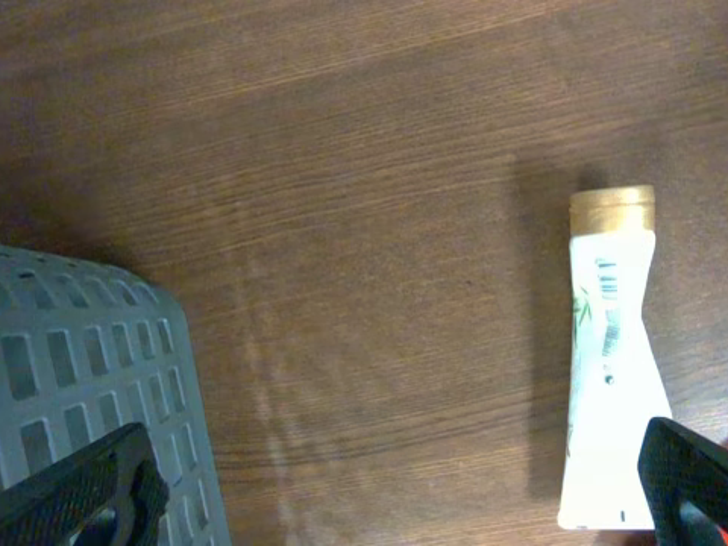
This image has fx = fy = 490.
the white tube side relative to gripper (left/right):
right
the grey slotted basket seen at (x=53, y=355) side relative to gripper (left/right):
left
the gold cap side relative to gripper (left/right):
right
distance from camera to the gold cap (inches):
11.4
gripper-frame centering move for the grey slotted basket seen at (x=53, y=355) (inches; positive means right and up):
-6.0, -2.1
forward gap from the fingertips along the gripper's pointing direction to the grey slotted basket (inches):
4.1
